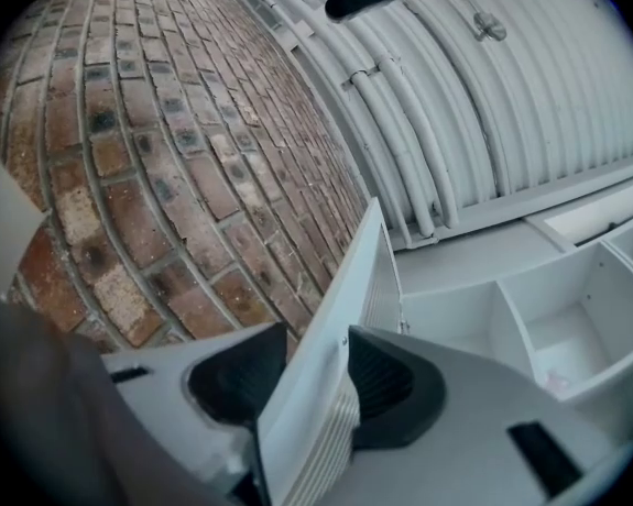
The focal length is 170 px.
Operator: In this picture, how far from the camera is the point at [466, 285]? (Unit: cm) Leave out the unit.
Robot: 35
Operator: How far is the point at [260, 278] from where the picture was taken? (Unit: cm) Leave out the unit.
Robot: 27
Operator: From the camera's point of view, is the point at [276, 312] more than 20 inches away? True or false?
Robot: False
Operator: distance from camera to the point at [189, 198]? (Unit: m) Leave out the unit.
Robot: 0.19
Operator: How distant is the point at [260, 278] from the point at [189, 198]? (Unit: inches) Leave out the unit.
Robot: 6
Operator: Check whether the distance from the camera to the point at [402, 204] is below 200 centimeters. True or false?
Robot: True
